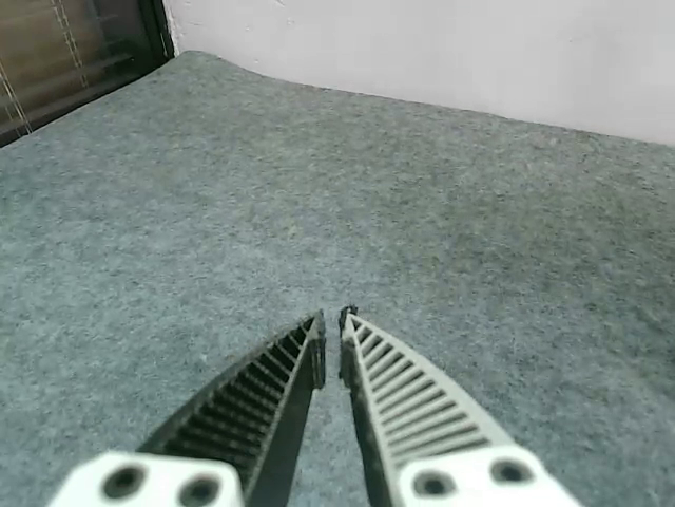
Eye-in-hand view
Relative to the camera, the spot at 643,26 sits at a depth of 35.2 centimetres.
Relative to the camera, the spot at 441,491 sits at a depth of 7.4 centimetres.
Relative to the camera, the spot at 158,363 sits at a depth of 25.1 centimetres.
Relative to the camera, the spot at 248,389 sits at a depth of 10.1 centimetres.
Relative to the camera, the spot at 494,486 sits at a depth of 7.2 centimetres.
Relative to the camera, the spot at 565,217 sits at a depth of 32.8 centimetres.
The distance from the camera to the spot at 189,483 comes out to 7.2 centimetres.
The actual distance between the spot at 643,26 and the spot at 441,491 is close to 40.5 centimetres.
